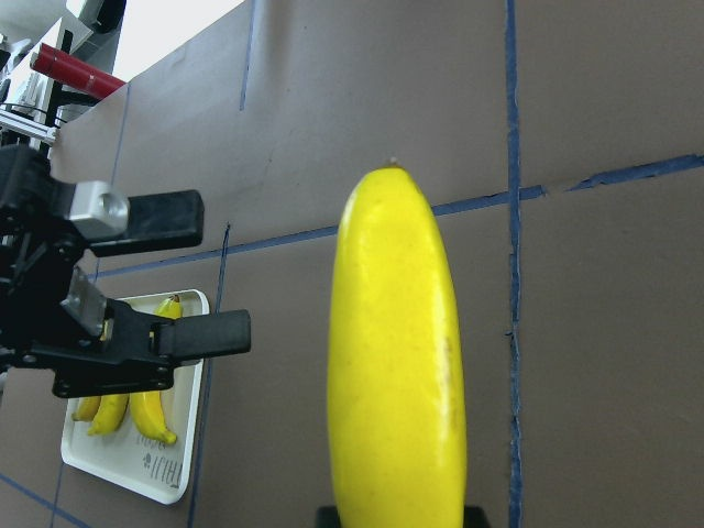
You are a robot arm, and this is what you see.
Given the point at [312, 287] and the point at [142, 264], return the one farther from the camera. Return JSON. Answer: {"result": "point at [142, 264]"}
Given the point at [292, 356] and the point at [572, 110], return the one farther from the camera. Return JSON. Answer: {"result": "point at [292, 356]"}
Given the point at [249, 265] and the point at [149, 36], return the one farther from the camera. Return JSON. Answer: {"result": "point at [149, 36]"}
